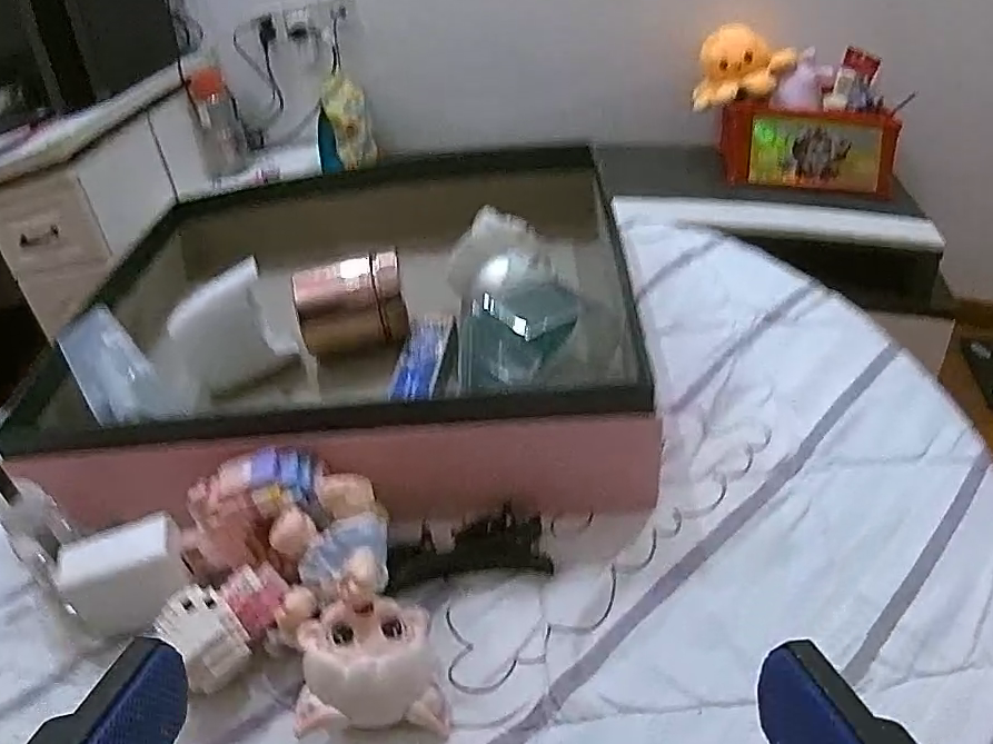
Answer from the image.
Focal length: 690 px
Leaving out the nearer of the rose-gold cylinder at (348, 304) and the orange plush to the camera, is the rose-gold cylinder at (348, 304) the one left?
=> no
Does reaching the rose-gold cylinder at (348, 304) with the camera take a longer move than reaching the orange plush?
=> no
Sorting the image centre and the orange plush by x ascending, which comes first, the centre or the object?
=> the centre
From the camera's view, does putting your hand on the left side of the rose-gold cylinder at (348, 304) and pushing move the rose-gold cylinder at (348, 304) toward the orange plush?
=> yes
Sliding a ruler held flat across the picture from its top edge downward, which of the orange plush or the rose-gold cylinder at (348, 304) does the ruler reach first?
=> the orange plush
